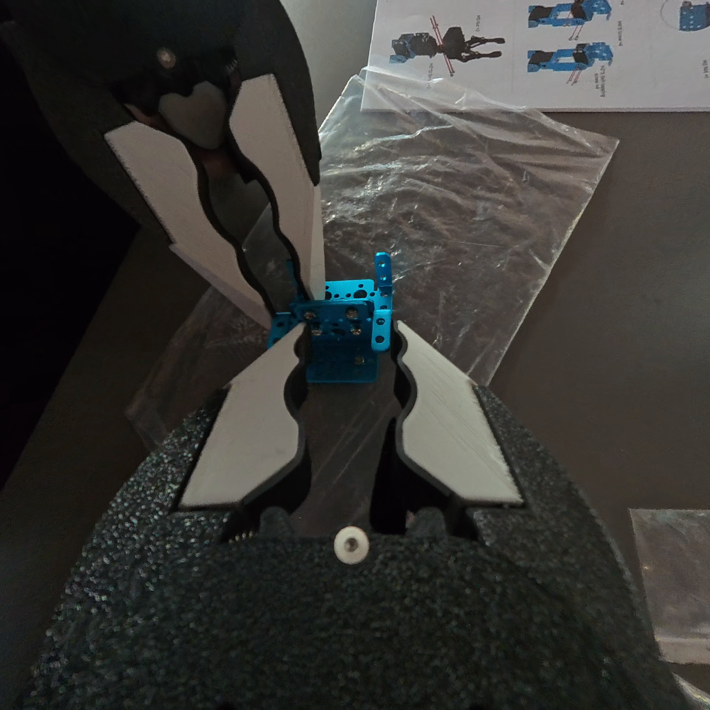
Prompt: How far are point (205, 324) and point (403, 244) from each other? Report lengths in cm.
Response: Approximately 13.3 centimetres.

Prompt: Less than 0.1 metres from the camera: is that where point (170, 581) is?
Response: Yes.

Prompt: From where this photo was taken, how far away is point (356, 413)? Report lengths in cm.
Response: Around 16.5 centimetres.

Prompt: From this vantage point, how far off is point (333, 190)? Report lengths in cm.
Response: 19.8 centimetres or so.

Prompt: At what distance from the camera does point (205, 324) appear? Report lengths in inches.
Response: Its depth is about 7.4 inches.

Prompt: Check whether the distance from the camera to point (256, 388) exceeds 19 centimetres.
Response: No.

